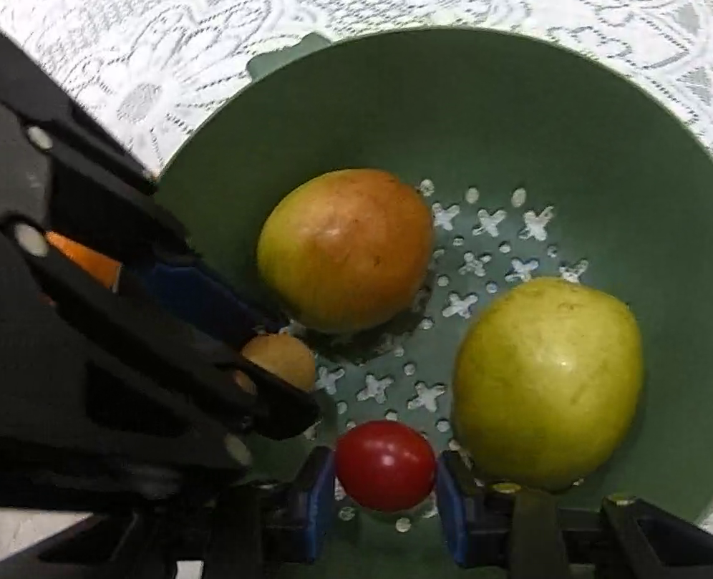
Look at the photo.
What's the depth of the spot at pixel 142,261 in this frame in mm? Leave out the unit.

145

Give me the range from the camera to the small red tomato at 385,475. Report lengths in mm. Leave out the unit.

139

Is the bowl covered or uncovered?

Uncovered

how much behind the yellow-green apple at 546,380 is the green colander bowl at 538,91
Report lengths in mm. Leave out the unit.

40

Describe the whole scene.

A dark green bowl with cross-shaped and round holes in its base sits on a white lace-patterned cloth. Inside are a yellow-green fruit, an orange-and-green fruit, a small red fruit like a cherry tomato and a small tan round item partly hidden by black gripper parts. The gripper reaches in from the left and bottom, with blue-tipped fingers on either side of the red fruit.

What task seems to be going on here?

The gripper seems to be picking up or placing a small red fruit in the bowl.

